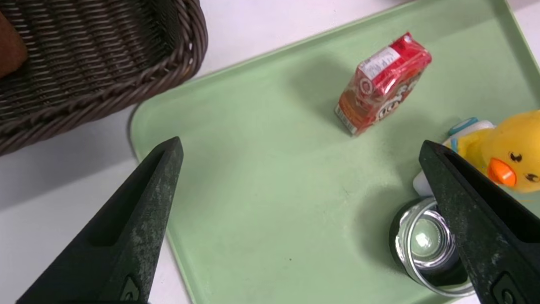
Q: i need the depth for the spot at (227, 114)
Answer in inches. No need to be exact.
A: 12
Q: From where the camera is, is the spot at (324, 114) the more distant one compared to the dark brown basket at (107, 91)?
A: yes
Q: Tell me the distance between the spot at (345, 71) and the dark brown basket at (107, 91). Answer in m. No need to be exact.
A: 0.21
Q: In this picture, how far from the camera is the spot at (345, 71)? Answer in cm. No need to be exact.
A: 31
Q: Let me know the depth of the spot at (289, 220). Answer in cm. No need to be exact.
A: 29
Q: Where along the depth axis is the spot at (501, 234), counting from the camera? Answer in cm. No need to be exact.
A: 8
